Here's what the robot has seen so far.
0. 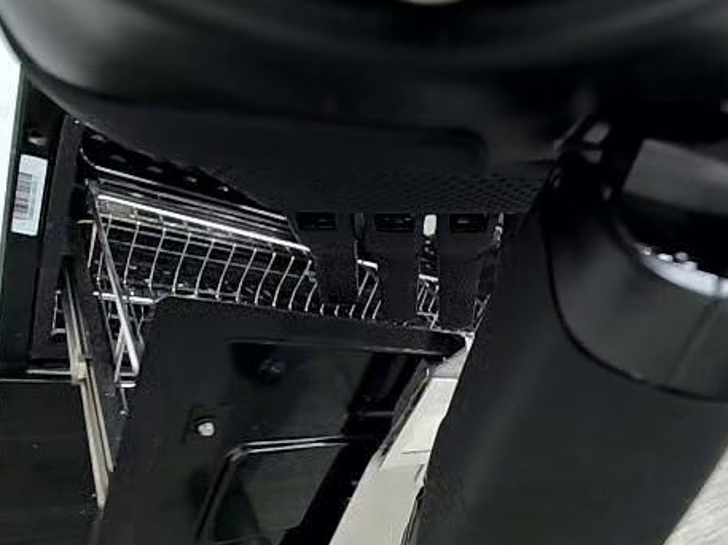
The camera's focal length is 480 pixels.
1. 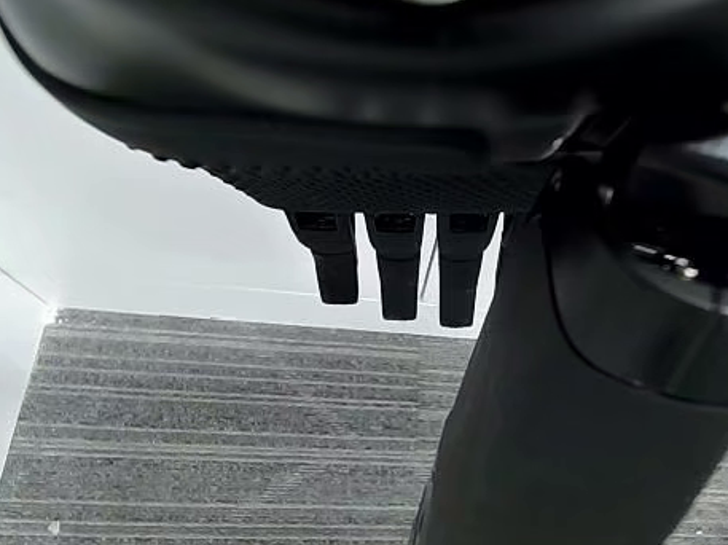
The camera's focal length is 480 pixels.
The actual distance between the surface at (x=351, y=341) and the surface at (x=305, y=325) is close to 0.058 metres.
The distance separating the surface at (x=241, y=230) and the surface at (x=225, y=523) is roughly 0.305 metres.
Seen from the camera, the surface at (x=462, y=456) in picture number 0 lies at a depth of 0.072 metres.
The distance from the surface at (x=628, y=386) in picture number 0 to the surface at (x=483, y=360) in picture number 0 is 0.021 metres.
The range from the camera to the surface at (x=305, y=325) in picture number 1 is 0.587 metres.
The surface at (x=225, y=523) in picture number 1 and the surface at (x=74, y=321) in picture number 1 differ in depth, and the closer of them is the surface at (x=225, y=523) in picture number 1.
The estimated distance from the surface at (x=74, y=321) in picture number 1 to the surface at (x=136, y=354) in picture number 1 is 0.080 metres.
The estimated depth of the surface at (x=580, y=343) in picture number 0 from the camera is 0.054 metres.
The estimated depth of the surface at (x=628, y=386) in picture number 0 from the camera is 0.054 metres.
